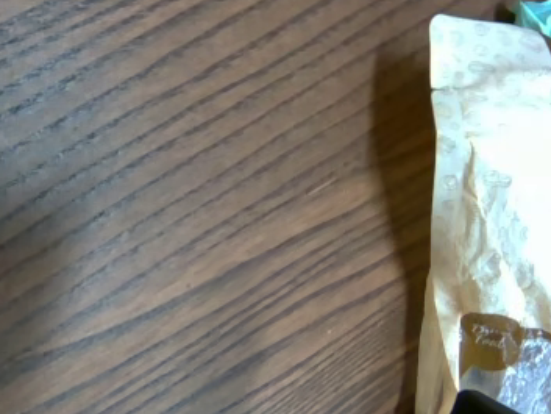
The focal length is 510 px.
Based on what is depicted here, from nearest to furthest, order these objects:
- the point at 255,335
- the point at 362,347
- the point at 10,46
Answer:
1. the point at 10,46
2. the point at 255,335
3. the point at 362,347

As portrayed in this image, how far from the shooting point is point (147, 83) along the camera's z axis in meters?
0.16

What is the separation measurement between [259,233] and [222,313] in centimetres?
3.0

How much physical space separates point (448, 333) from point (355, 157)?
7.1cm

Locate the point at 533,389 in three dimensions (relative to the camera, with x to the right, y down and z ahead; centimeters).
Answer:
(8.6, 6.2, 18.2)

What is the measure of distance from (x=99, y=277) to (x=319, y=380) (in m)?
0.09

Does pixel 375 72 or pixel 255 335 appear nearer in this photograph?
pixel 255 335

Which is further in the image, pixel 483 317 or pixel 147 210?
pixel 483 317

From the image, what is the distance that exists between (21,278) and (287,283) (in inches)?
3.49

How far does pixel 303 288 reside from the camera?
182mm

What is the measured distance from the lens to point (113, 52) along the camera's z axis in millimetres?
152

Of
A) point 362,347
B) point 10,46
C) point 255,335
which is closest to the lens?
point 10,46

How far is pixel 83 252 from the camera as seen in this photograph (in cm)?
14.5

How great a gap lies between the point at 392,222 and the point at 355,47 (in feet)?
0.22

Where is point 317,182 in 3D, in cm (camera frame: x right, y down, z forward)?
(1.4, -0.9, 18.7)

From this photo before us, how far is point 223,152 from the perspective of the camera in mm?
169

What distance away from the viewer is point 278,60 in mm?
182

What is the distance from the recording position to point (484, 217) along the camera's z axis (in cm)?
17.5

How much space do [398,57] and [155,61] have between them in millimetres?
99

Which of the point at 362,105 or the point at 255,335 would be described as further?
the point at 362,105

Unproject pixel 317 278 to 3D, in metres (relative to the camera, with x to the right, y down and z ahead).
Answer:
(0.014, 0.026, 0.186)

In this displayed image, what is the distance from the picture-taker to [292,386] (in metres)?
0.18

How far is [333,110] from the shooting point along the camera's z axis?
19.2 centimetres
